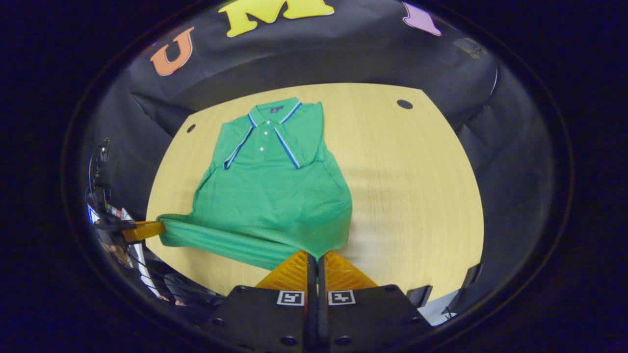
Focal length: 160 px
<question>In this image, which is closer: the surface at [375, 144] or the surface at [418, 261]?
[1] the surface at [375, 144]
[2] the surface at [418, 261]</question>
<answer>2</answer>
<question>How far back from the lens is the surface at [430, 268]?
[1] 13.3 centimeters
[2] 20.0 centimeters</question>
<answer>2</answer>
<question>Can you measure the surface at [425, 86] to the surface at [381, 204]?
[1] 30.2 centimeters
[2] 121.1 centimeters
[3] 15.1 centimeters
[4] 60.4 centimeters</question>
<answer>4</answer>
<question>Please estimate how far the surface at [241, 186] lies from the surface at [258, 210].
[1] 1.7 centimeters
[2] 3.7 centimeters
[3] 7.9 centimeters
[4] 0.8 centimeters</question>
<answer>3</answer>
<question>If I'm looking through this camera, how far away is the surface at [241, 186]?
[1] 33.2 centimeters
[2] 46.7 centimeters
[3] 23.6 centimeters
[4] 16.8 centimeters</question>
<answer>1</answer>
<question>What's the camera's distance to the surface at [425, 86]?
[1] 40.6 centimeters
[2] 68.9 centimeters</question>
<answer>1</answer>
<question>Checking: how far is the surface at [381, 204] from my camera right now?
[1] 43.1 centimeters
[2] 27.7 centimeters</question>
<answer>2</answer>
